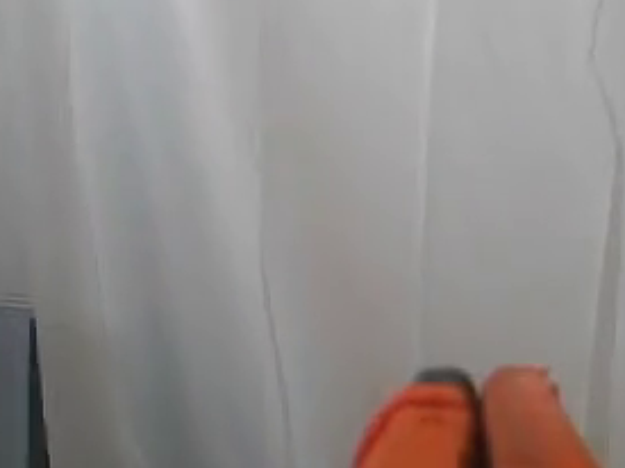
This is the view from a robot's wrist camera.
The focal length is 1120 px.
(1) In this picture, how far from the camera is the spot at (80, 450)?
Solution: Close to 81.1 cm.
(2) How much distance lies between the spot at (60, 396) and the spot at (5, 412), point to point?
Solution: Looks like 8.0 cm.
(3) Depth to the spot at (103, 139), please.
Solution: Roughly 77.9 cm from the viewpoint.
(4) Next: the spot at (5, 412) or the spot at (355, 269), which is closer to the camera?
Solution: The nearer one is the spot at (355, 269).
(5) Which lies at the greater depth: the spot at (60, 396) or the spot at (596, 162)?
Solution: Probably the spot at (60, 396).
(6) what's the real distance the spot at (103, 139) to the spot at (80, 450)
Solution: Roughly 21.4 cm.
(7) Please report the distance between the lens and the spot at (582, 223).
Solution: Estimated at 68.7 cm.
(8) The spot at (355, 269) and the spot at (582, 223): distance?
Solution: approx 14.8 cm
